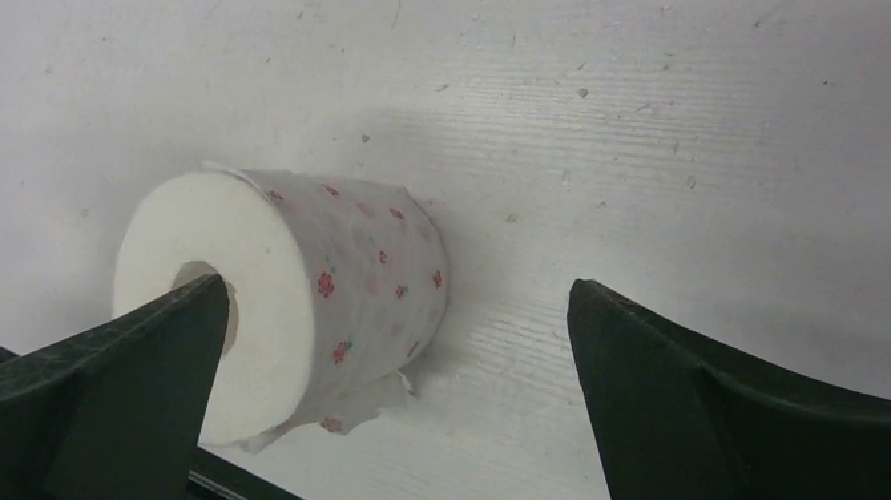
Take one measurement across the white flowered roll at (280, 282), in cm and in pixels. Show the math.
Physical size ≈ 10.6 cm
Edges: (263, 445), (293, 174)
Size in pixels = √((293 − 263)² + (445 − 174)²) = 273 px
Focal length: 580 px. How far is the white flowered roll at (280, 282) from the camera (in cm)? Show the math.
Depth = focal length × physical size / size in pixels = 580 × 10.6 / 273 = 22.5 cm
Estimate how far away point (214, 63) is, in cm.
37.1
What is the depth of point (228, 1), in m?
0.364
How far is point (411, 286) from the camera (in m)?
0.266
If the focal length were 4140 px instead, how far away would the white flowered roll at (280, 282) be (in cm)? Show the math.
Depth = focal length × physical size / size in pixels = 4140 × 10.6 / 273 = 160.7 cm
